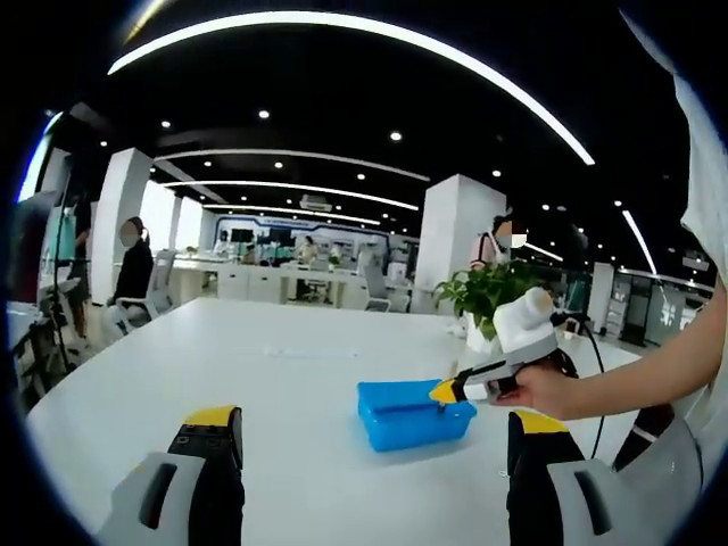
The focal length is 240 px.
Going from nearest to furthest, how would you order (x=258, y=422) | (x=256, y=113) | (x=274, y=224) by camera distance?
1. (x=258, y=422)
2. (x=256, y=113)
3. (x=274, y=224)

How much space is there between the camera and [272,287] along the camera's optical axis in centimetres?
245.7

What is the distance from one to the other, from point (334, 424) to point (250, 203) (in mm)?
5851

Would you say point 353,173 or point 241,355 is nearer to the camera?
point 241,355

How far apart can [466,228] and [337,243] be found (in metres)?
3.029

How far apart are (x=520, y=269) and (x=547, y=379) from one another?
60.6cm

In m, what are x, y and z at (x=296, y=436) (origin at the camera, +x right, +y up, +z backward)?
(-0.118, -0.202, -0.290)

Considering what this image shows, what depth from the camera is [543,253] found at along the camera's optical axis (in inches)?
171.82

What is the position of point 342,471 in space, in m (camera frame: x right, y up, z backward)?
(-0.045, -0.220, -0.241)

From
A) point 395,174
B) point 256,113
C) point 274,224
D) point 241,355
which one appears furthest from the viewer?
point 274,224

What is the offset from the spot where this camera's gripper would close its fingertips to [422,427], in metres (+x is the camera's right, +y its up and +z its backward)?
(0.058, -0.125, -0.182)

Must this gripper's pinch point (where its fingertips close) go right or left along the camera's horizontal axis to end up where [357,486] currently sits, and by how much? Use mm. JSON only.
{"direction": "left", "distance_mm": 28}

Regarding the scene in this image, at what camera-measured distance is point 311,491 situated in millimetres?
197

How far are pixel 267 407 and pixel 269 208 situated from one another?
5.488 m

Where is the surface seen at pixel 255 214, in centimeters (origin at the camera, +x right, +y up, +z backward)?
(-285.5, 188.9, -482.1)

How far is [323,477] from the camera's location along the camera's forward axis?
224mm

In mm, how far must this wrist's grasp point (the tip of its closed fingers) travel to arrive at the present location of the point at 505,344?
189

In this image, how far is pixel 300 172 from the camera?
3.818m

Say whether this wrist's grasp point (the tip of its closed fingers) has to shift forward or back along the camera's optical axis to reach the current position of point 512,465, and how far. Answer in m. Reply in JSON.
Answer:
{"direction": "back", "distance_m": 0.053}

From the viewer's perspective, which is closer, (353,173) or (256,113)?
(256,113)

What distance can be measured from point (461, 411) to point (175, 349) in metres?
0.643

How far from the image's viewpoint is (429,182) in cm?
383.2

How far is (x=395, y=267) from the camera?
363.5 centimetres

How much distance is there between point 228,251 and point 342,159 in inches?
109.42

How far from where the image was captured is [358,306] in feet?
9.097

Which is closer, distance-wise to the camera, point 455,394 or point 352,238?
point 455,394

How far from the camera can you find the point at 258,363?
0.485 metres
